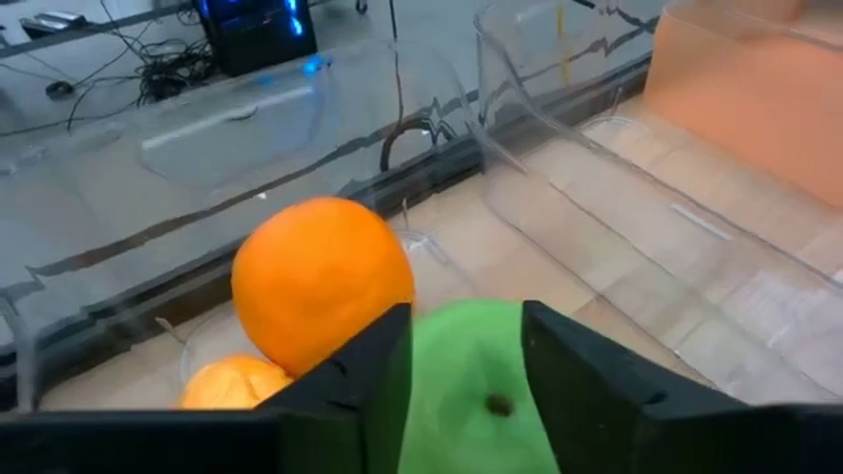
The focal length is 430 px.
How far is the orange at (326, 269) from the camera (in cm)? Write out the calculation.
True size ≈ 6.9 cm
Endpoints: (242, 325), (389, 228)
Size in the image = √((389 - 242)² + (325 - 228)²) = 176 px
Distance = focal length · true size / size in the image = 430 · 6.9 / 176 = 16.9 cm
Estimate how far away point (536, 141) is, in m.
0.308
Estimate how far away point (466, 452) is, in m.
0.112
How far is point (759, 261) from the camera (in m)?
0.236
